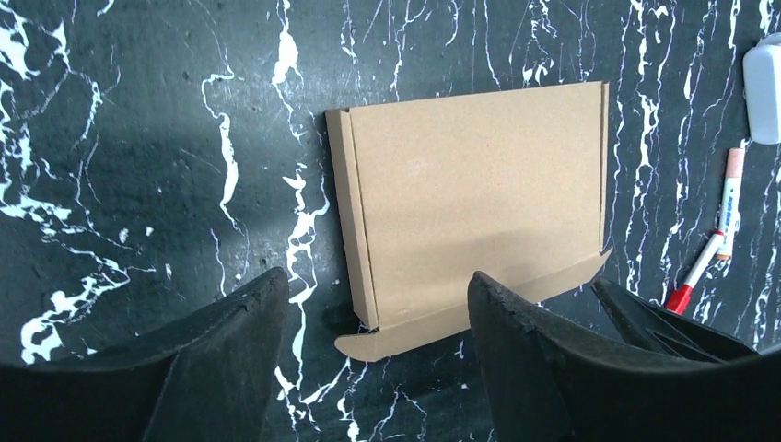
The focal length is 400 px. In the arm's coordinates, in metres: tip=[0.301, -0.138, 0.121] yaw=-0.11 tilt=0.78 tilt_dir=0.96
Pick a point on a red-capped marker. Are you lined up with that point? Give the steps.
Red-capped marker: at (679, 299)
Spot straight below the gripper: (304, 220)
Error right in the image ≈ 0.394 m
Error up in the image ≈ -0.117 m
Image right, in the arm's axes = (cos(yaw), sin(yaw)) = (cos(-0.11), sin(-0.11)) = (0.994, -0.110)
Image up, in the arm's axes = (-sin(yaw), cos(yaw)) = (0.110, 0.994)
Move = error right × image right + error up × image up = 0.394 × (0.994, -0.110) + (-0.117) × (0.110, 0.994) = (0.379, -0.160) m
New position = tip + move = (0.301, -0.138) + (0.379, -0.160) = (0.680, -0.298) m
Distance to move = √(0.379² + (-0.160)²) = 0.411 m
Lined up (within 0.02 m)? 0.411 ≥ 0.02, so no
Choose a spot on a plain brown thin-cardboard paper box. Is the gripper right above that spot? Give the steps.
Plain brown thin-cardboard paper box: at (470, 172)
Spot straight below the gripper: (304, 220)
Error right in the image ≈ 0.095 m
Error up in the image ≈ 0.029 m
Image right, in the arm's axes = (cos(yaw), sin(yaw)) = (cos(-0.11), sin(-0.11)) = (0.994, -0.110)
Image up, in the arm's axes = (-sin(yaw), cos(yaw)) = (0.110, 0.994)
Move = error right × image right + error up × image up = 0.095 × (0.994, -0.110) + 0.029 × (0.110, 0.994) = (0.098, 0.018) m
New position = tip + move = (0.301, -0.138) + (0.098, 0.018) = (0.399, -0.120) m
Distance to move = √(0.098² + 0.018²) = 0.100 m
Lined up (within 0.02 m)? 0.100 ≥ 0.02, so no
